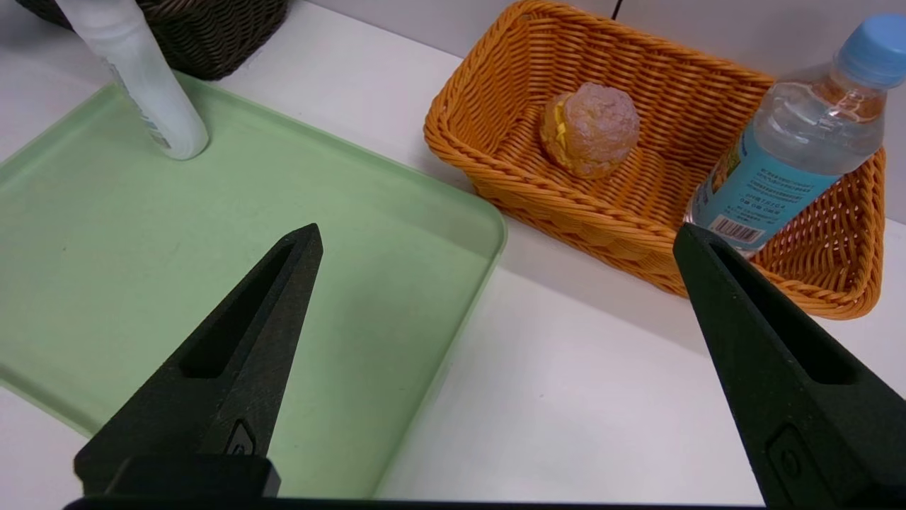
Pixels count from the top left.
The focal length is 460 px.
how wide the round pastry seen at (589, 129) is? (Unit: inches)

2.9

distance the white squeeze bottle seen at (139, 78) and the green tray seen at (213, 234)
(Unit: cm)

11.6

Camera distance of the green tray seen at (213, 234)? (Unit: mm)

346

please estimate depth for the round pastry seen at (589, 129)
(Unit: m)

0.346

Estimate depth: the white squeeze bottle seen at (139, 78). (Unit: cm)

31.0

